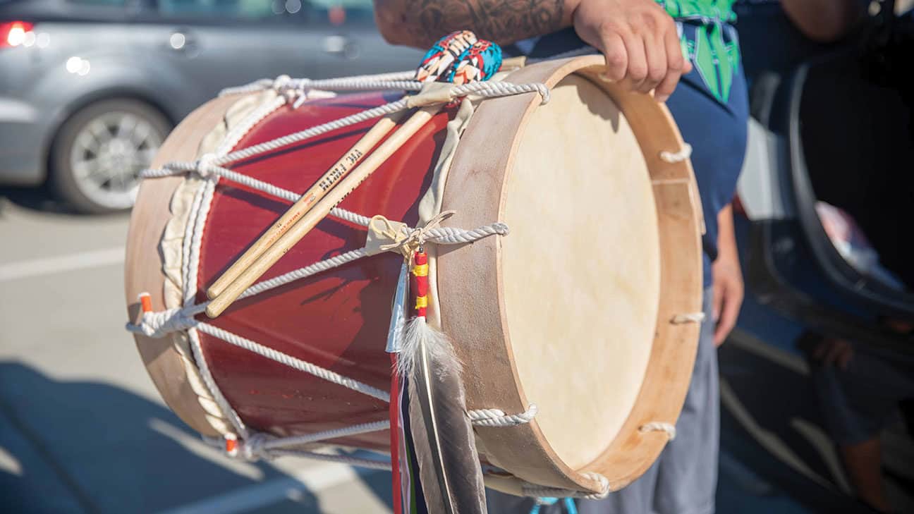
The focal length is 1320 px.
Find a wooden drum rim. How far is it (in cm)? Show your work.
Position in the image: (488, 286)
Edges: (558, 59), (576, 488)
Apparent span = sqrt((576 - 558)**2 + (488 - 59)**2) = 429 px
True span ~ 36.9 cm
Depth = focal length * true span / apparent span = 1320 * 36.9 / 429 = 113.5 cm
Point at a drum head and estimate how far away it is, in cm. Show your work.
Position in the image: (581, 267)
Edges: (576, 75), (581, 464)
Apparent span = sqrt((581 - 576)**2 + (464 - 75)**2) = 389 px
True span ~ 37.3 cm
Depth = focal length * true span / apparent span = 1320 * 37.3 / 389 = 126.6 cm
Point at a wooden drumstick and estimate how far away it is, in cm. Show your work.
Position in the image: (319, 193)
Edges: (206, 289), (522, 58)
Apparent span = sqrt((522 - 206)**2 + (289 - 58)**2) = 391 px
True span ~ 34.4 cm
Depth = focal length * true span / apparent span = 1320 * 34.4 / 391 = 116.1 cm
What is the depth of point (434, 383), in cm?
109.3
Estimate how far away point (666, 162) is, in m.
1.376
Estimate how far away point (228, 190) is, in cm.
126.3
